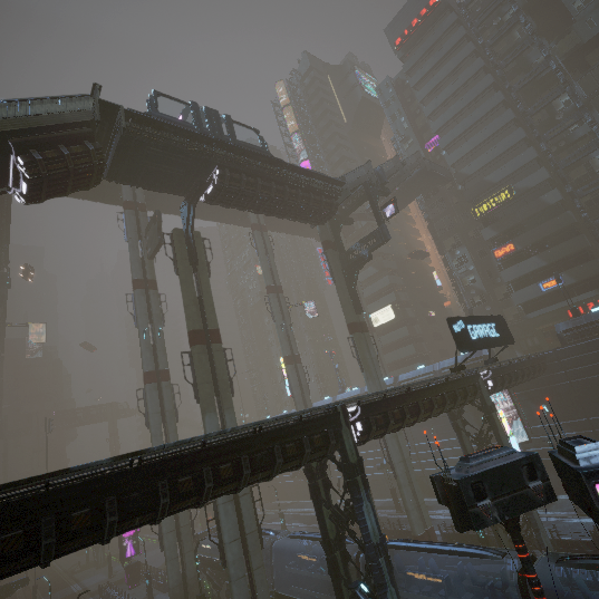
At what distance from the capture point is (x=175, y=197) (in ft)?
146

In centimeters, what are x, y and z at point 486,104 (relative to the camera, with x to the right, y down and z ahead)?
(2413, -2513, 4593)

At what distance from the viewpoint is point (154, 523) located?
1039cm

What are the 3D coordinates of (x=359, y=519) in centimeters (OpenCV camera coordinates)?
(241, 876, 1419)

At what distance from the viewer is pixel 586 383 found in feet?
98.9

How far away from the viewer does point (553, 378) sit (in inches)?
1255

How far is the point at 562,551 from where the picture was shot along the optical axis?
2252 cm

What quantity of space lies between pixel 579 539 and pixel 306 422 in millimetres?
23529

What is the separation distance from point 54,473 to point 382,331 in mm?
57568

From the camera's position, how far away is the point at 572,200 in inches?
1556

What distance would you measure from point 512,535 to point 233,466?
8.18 metres

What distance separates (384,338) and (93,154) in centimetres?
5021

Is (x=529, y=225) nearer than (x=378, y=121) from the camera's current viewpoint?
Yes

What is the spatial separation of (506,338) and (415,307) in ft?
126

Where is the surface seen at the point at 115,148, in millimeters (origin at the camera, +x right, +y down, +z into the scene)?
(-10831, -8870, 21109)

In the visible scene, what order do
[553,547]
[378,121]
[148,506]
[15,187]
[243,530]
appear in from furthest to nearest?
1. [378,121]
2. [553,547]
3. [243,530]
4. [15,187]
5. [148,506]

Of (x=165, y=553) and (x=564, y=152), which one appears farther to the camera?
(x=564, y=152)

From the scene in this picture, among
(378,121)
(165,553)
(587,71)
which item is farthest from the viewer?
(378,121)

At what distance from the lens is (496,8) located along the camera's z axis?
46544 mm

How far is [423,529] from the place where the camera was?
28.5 metres

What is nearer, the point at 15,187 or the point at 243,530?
the point at 15,187

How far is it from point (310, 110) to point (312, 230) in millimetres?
31314

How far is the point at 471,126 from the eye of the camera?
47.6 m
